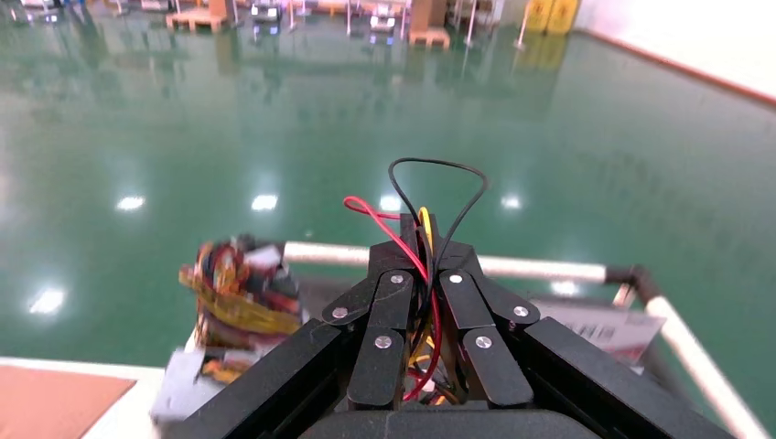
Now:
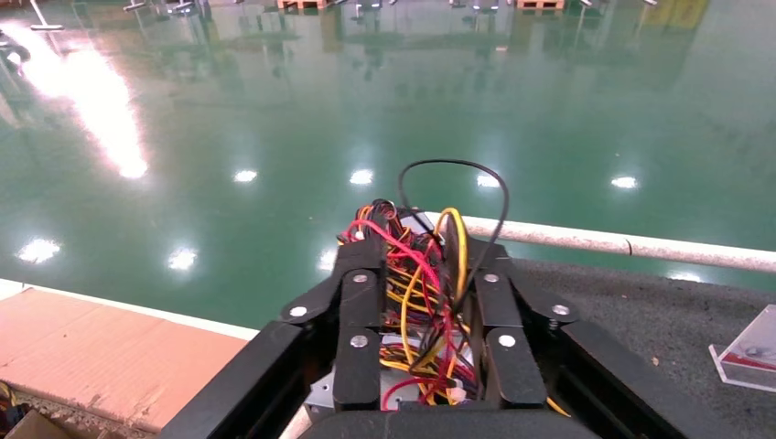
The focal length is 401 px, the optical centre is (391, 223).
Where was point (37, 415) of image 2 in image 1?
out of view
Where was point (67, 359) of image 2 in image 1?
out of view
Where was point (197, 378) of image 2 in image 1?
[52, 415]
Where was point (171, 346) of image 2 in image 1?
[24, 388]
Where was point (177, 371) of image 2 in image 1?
[29, 412]
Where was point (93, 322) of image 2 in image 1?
out of view
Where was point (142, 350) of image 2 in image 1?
out of view
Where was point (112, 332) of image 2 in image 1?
out of view
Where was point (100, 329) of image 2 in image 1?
out of view
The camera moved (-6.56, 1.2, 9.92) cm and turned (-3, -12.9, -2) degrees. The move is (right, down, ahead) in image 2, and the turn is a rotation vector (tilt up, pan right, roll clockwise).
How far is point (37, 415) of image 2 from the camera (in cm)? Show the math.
In image 1: out of view, so can't triangulate
Depth by eye ≈ 37.6 cm
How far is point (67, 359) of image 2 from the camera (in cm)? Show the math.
In image 1: out of view, so can't triangulate
Depth by eye ≈ 41.8 cm
